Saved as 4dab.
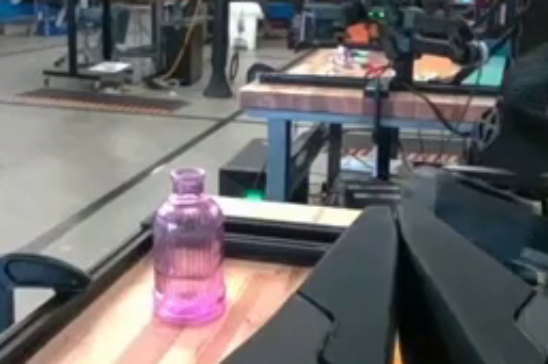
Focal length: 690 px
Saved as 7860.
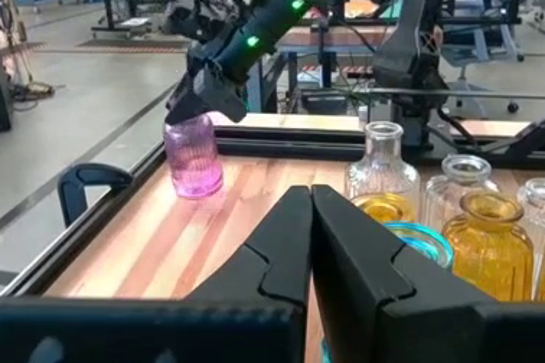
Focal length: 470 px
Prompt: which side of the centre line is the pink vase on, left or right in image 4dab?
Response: Left.

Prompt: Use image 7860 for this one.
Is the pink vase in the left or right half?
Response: Left.

